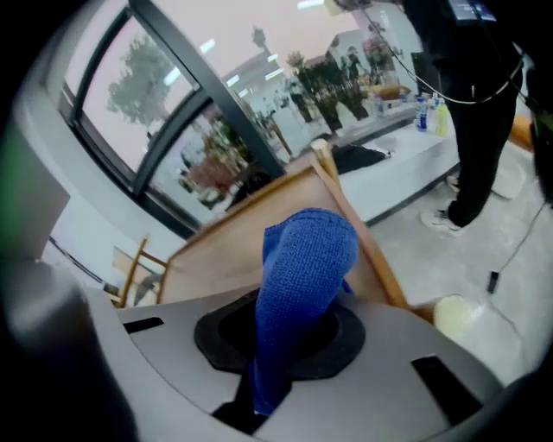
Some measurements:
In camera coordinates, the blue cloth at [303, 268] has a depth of 5.3 centimetres.
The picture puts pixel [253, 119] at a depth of 53.8 centimetres.
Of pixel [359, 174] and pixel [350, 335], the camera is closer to pixel [350, 335].
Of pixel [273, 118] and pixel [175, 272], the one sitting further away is pixel [273, 118].
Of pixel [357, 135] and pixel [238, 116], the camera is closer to pixel [238, 116].
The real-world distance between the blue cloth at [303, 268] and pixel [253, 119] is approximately 72.2 centimetres.
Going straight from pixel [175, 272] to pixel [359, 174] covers 83.0 centimetres.
